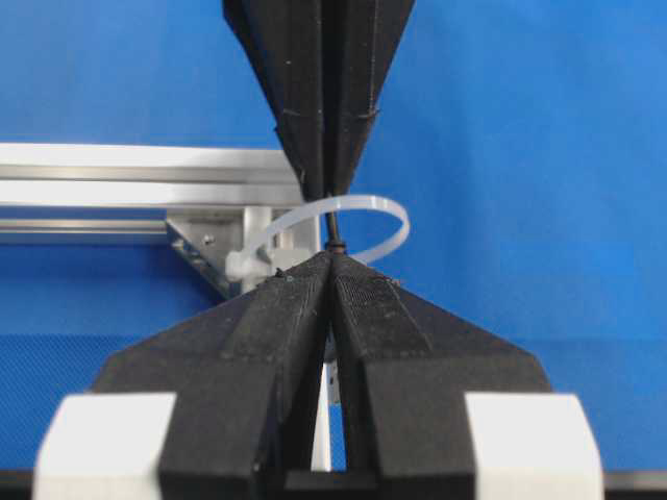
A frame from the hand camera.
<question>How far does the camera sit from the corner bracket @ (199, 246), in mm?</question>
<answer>256 millimeters</answer>
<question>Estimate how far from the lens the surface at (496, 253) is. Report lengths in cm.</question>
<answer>29.8 centimeters</answer>
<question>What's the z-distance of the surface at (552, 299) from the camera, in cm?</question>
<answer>28.8 centimeters</answer>
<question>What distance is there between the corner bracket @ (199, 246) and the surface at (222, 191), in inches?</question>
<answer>1.0 inches</answer>
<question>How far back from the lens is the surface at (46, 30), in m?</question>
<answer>0.342 meters</answer>
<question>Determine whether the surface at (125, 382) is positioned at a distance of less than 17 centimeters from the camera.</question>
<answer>yes</answer>
